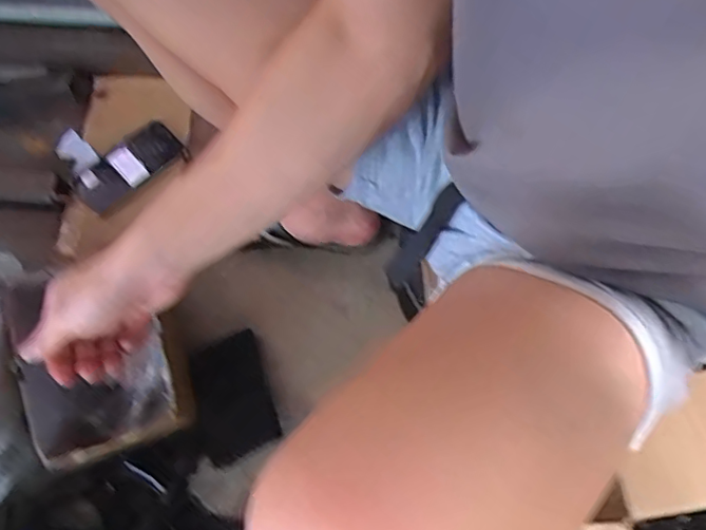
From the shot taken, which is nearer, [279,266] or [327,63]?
[327,63]

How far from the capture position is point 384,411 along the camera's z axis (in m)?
0.293

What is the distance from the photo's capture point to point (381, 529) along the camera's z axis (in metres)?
0.262

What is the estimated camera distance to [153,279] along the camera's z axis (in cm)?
44.1

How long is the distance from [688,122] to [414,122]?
0.771 ft

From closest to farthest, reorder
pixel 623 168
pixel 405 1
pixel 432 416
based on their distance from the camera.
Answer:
pixel 432 416 < pixel 623 168 < pixel 405 1

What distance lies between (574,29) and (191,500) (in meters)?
0.591

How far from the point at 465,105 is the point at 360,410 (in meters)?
0.201

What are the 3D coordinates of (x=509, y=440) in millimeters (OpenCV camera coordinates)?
(73, 82, 280)

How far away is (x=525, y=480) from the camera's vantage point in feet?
0.894

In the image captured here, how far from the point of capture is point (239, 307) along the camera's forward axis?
705 millimetres

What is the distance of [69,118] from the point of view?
83.8 cm

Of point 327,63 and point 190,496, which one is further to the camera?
point 190,496

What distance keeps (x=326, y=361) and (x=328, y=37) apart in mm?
434

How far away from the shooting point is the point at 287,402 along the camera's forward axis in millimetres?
713

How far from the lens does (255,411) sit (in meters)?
0.702

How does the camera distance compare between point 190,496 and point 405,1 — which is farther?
point 190,496

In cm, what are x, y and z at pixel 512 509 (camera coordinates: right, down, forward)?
(7.0, 10.8, 26.6)

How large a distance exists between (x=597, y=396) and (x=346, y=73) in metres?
0.250

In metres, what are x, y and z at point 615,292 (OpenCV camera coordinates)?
(0.178, 0.019, 0.407)

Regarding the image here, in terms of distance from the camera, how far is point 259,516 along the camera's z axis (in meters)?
0.273

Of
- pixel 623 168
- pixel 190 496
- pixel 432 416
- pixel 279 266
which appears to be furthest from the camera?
pixel 279 266

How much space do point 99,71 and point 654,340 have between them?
2.540ft
